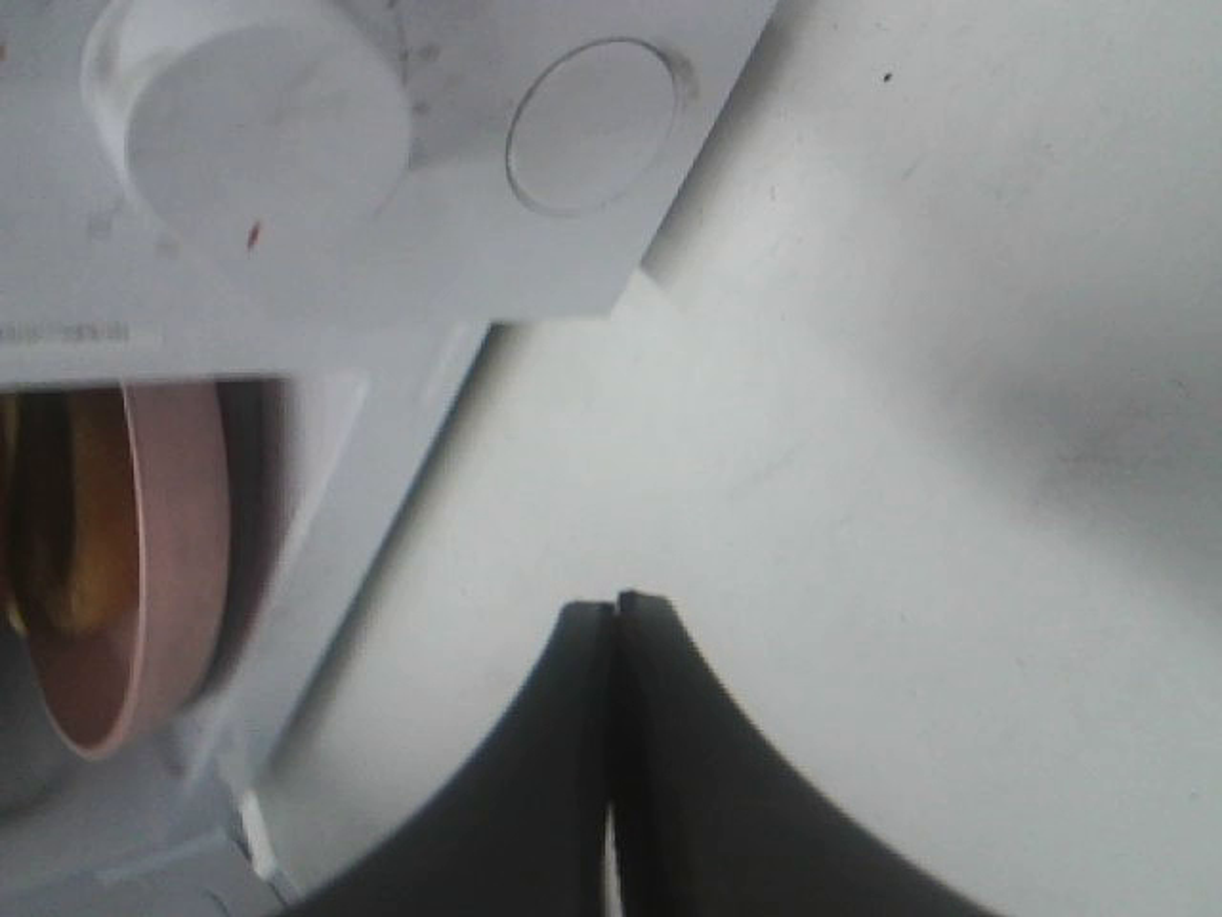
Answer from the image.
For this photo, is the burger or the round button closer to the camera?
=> round button
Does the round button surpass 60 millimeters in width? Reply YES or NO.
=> NO
